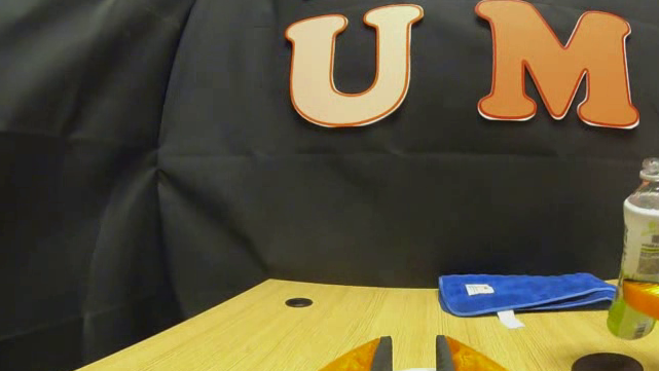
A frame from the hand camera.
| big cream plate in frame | False. |
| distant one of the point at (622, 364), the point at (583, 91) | The point at (583, 91). |
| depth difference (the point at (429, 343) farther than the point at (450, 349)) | 322 mm. |
